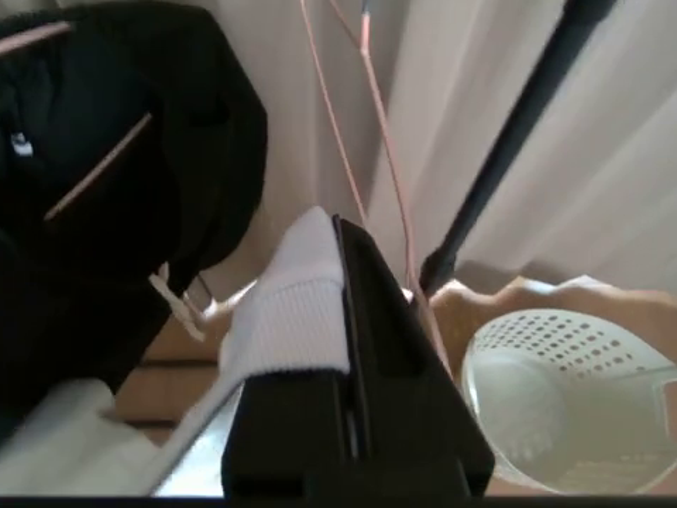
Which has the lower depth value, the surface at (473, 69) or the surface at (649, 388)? The surface at (473, 69).
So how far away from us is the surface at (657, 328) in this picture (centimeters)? 142.0 centimeters.
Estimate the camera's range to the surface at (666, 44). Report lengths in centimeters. 62.6 centimeters.
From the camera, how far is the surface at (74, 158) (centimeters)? 38.6 centimeters.
